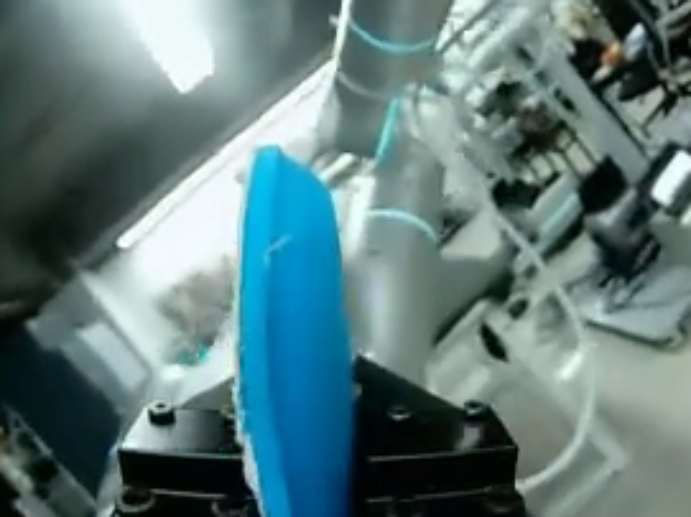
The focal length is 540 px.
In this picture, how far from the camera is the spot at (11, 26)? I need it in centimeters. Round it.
241 centimeters
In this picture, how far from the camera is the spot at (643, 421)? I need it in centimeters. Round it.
142 centimeters
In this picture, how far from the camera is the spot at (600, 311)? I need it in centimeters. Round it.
200 centimeters
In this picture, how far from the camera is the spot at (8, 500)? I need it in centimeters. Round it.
369 centimeters
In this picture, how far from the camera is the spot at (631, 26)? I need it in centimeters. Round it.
195 centimeters
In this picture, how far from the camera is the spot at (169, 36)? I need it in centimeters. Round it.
267 centimeters
